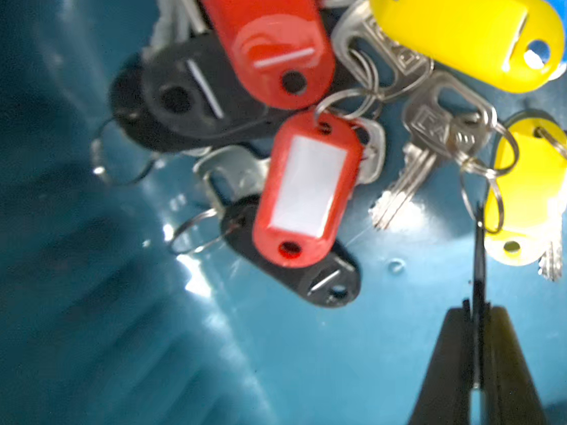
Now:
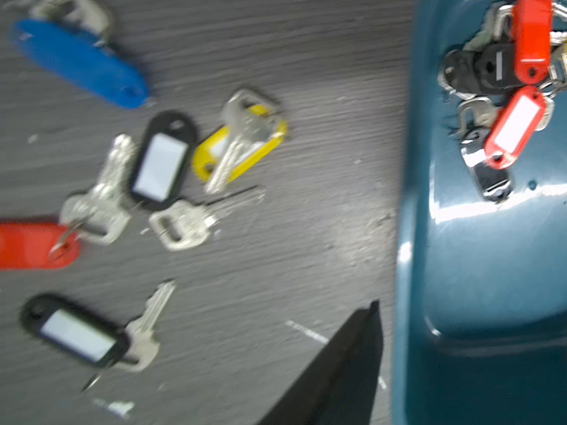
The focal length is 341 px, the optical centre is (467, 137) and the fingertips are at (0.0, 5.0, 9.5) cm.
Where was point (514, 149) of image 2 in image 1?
[322, 229]
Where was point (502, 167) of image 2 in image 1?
[309, 261]
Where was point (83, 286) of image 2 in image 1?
out of view
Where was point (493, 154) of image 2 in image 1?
[277, 247]
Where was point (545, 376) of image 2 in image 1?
out of view
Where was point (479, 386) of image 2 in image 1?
out of view
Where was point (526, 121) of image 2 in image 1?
[328, 178]
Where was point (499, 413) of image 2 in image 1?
out of view
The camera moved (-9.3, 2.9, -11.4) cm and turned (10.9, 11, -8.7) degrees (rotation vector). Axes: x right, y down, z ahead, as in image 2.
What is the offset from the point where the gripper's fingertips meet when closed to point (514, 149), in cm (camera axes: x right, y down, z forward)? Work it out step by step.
Match in image 1: (322, 229)
Lens distortion: small
Corrected for the turn = (322, 229) rotated by (-10.9, -11, 8.7) degrees = (201, 285)
Disparity in x = 201 - 514 = -313 px
Pixels from centre = 201 - 467 = -266 px
Depth = (focal length × move right - pixels from centre × move ahead) / disparity = (341 × (-9.3) - (-266) × (-11.4)) / (-313) = (-3171.3 - 3032.4) / (-313) = -6203.7 / (-313) = 19.8 cm
Right of the camera = (x - centre x) × depth / focal length = (514 - 467) × 19.8 / 341 = 2.7 cm
Down from the camera = (y - centre y) × depth / focal length = (149 - 137) × 19.8 / 341 = 0.7 cm
Offset = (right, down, depth) - fingertips = (2.7, 0.7, 19.8) - (0.0, 5.0, 9.5) = (2.7, -4.3, 10.3) cm
Is that point where the fingertips would close? no
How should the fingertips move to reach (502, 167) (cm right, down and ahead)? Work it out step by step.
Match in image 1: (309, 261)
Lens distortion: small
Corrected for the turn = (309, 261) rotated by (-10.9, -11, 8.7) degrees = (172, 326)
Disparity in x = 172 - 502 = -330 px
Pixels from centre = 172 - 467 = -295 px
Depth = (focal length × move right - pixels from centre × move ahead) / disparity = (341 × (-9.3) - (-295) × (-11.4)) / (-330) = (-3171.3 - 3363) / (-330) = -6534.3 / (-330) = 19.8 cm
Right of the camera = (x - centre x) × depth / focal length = (502 - 467) × 19.8 / 341 = 2.0 cm
Down from the camera = (y - centre y) × depth / focal length = (167 - 137) × 19.8 / 341 = 1.7 cm
Offset = (right, down, depth) - fingertips = (2.0, 1.7, 19.8) - (0.0, 5.0, 9.5) = (2.0, -3.3, 10.3) cm
Is that point where the fingertips would close? no
